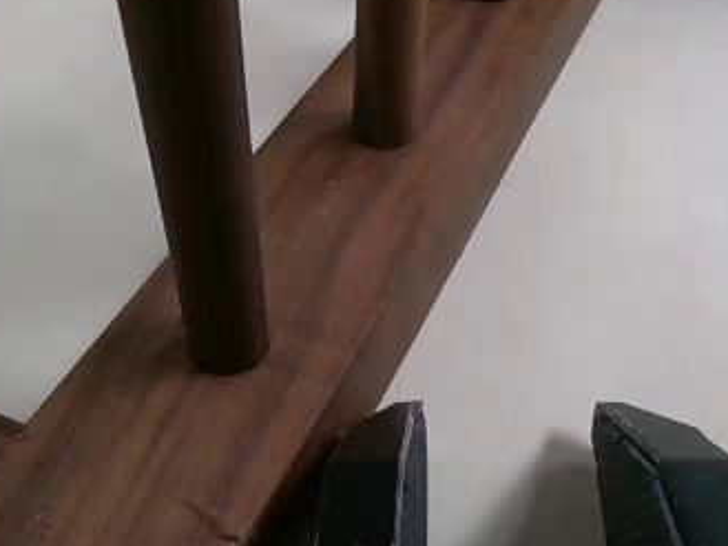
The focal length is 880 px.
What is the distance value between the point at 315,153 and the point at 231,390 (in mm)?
42

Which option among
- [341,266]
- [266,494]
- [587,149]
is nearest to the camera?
[266,494]

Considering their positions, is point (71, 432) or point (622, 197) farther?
point (622, 197)

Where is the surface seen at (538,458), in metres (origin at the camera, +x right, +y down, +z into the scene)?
(0.021, 0.022, 0.101)

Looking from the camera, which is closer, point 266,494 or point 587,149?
point 266,494

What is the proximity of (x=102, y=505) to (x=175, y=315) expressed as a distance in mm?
24

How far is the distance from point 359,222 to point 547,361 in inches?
1.17

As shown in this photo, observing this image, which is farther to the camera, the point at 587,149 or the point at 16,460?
the point at 587,149

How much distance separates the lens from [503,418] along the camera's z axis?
103mm

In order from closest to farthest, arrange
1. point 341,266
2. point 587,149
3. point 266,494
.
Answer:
point 266,494 < point 341,266 < point 587,149

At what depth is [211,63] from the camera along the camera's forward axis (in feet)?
0.231

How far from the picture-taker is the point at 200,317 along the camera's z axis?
8.7 cm

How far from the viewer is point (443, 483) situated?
0.096 metres

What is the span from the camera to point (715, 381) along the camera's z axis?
0.112 m

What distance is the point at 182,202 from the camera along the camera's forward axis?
3.07 inches

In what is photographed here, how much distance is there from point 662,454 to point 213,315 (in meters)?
0.050

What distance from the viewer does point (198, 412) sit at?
0.088m

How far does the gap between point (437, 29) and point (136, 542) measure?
9.6 cm

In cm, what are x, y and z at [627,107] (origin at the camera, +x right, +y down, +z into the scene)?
(4.3, -2.7, 14.1)

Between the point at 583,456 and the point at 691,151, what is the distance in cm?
6.1

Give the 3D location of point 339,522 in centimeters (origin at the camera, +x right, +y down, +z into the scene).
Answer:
(-0.2, 2.2, 7.6)

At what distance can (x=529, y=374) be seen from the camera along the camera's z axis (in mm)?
108

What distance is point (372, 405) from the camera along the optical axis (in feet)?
0.348
